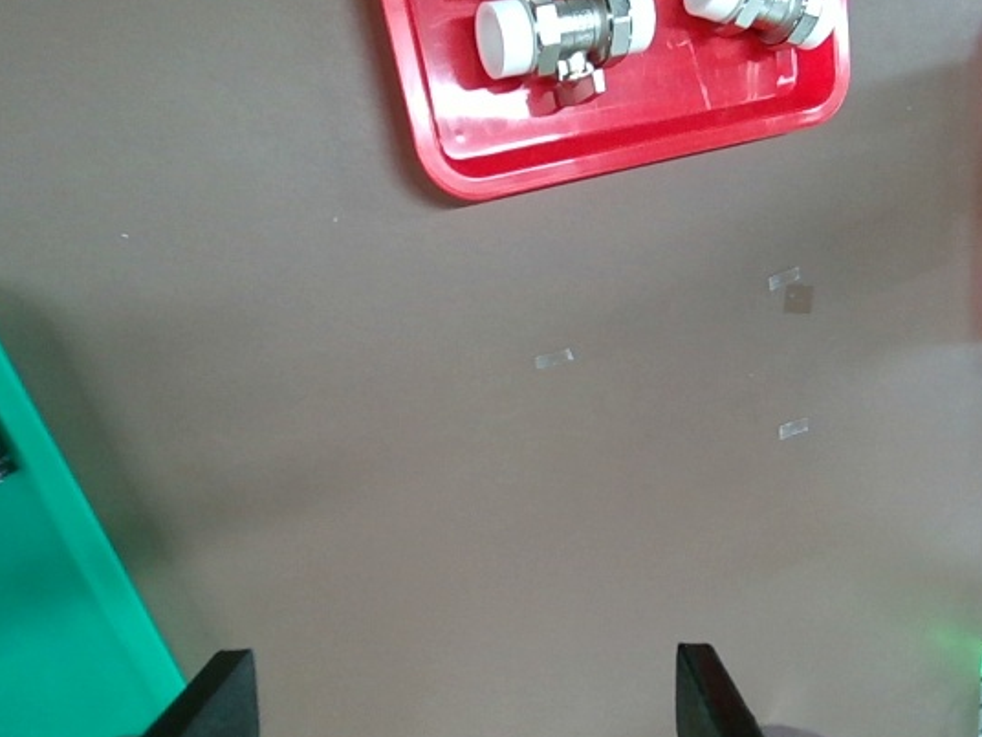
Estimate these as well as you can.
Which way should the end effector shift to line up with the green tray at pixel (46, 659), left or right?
Left.
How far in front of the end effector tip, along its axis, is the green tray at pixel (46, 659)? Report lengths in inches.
8.9 inches.
